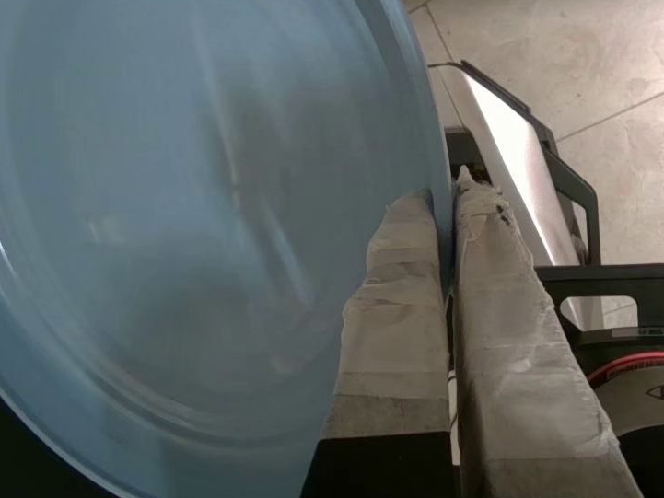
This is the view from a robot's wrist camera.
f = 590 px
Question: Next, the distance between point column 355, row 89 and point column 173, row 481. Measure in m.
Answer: The distance is about 0.146 m.

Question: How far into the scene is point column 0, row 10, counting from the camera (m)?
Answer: I'd estimate 0.195 m.

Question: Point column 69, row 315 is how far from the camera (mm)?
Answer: About 229 mm from the camera.

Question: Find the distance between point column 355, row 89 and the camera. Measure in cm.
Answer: About 16.0 cm from the camera.

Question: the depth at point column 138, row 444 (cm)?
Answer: Close to 22.1 cm.

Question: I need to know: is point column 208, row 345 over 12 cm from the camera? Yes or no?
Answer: Yes

